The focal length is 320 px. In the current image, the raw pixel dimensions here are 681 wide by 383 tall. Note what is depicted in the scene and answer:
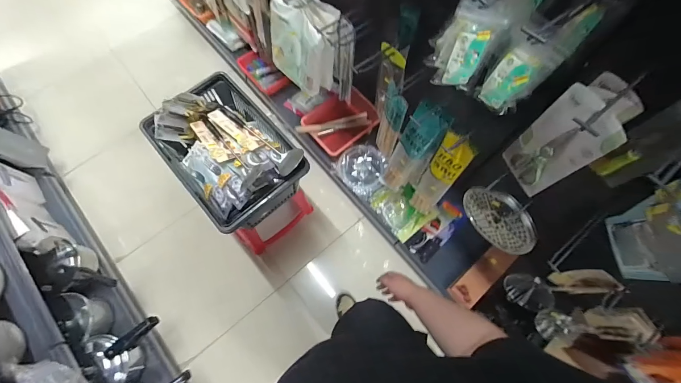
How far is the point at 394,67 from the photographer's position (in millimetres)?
920

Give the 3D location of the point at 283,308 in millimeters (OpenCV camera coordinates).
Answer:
(-255, 523, 1411)

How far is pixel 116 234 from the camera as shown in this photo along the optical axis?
1.71m

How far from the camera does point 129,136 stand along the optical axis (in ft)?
5.79

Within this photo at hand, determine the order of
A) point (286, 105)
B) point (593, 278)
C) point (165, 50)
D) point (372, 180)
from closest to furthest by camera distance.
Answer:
1. point (593, 278)
2. point (372, 180)
3. point (286, 105)
4. point (165, 50)

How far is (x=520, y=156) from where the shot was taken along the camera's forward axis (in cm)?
67.5

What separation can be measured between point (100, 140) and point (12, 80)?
0.65 metres

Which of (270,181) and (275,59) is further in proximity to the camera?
(275,59)

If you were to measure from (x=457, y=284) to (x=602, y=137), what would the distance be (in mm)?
870

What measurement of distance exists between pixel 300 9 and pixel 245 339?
129.8 centimetres

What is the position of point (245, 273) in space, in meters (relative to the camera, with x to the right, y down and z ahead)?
(-0.482, 0.416, 1.605)

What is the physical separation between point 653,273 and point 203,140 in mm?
1093

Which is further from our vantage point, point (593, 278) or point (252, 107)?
point (252, 107)

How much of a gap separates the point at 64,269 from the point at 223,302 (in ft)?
2.15

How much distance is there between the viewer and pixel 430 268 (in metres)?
1.31

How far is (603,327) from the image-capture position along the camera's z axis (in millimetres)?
738

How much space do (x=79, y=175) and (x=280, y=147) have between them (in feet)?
4.35

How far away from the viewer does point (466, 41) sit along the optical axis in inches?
21.10

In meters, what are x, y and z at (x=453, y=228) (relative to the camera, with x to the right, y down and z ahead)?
(0.497, 0.161, 1.389)

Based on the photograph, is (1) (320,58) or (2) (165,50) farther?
(2) (165,50)

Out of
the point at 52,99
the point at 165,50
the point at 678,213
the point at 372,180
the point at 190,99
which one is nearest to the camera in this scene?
the point at 678,213

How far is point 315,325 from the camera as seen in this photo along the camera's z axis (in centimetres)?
139.8

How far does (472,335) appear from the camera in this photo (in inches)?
19.88
